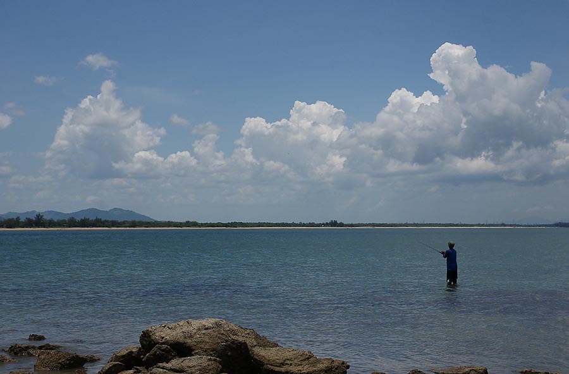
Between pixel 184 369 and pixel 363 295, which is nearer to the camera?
pixel 184 369

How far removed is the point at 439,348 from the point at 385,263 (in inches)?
1478

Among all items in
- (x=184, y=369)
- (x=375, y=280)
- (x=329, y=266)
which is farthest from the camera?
(x=329, y=266)

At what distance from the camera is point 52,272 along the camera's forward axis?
42.8 metres

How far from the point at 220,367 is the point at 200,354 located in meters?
0.72

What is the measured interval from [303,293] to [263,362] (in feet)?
53.0

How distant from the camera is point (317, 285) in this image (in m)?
33.2

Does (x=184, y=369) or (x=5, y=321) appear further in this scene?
(x=5, y=321)

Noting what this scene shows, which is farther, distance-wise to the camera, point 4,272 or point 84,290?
point 4,272

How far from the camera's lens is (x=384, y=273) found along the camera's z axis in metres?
42.2

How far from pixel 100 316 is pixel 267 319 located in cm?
724

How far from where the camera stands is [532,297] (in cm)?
2731

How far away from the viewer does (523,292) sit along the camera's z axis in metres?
29.4

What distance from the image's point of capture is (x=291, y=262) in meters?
54.2

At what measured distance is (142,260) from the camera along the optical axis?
58.7 metres

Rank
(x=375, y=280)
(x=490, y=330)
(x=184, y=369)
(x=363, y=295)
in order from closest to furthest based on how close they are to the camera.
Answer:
(x=184, y=369) < (x=490, y=330) < (x=363, y=295) < (x=375, y=280)

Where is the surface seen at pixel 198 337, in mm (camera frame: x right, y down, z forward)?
(-2285, 3984, 13641)

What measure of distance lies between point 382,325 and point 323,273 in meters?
22.6

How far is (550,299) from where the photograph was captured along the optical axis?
88.1ft

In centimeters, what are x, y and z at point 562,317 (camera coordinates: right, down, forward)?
(1165, 545, 2155)

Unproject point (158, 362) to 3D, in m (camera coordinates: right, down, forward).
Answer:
(-3.23, 4.49, 13.20)

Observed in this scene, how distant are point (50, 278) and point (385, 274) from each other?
82.9 ft

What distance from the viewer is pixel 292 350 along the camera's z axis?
13.8m
